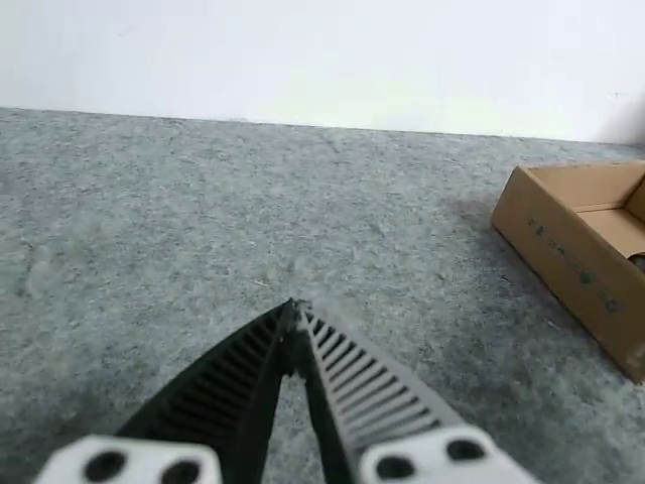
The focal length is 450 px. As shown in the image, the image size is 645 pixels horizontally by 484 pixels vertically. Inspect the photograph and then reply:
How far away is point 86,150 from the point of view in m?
0.36

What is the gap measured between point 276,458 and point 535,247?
0.732ft

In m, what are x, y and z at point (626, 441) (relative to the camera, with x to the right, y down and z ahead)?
(0.150, 0.098, 0.222)

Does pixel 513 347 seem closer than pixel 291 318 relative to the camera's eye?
No

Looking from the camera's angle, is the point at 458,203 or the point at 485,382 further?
the point at 458,203

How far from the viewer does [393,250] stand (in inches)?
12.34

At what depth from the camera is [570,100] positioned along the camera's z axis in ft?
1.59

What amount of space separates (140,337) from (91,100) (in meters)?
0.27

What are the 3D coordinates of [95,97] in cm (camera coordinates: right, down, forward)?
(-19.8, -12.6, 39.7)

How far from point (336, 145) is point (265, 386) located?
34.3cm

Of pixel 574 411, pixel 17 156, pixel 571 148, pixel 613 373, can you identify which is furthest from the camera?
pixel 571 148

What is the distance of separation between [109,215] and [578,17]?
45.0 cm

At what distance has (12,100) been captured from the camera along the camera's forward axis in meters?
0.39

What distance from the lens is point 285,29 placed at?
39.0 centimetres

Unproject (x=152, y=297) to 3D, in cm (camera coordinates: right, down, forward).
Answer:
(-9.3, 3.1, 25.1)

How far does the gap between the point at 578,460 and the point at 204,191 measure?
279 millimetres

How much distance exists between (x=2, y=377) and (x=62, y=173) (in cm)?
17.2

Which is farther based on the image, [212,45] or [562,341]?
[212,45]

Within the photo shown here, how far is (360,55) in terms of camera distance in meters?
0.41

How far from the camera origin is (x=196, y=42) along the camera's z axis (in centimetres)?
38.4

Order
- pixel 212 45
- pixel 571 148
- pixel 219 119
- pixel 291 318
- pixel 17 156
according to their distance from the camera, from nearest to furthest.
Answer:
1. pixel 291 318
2. pixel 17 156
3. pixel 212 45
4. pixel 219 119
5. pixel 571 148

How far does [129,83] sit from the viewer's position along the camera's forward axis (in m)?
0.40

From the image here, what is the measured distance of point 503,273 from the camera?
0.31 metres
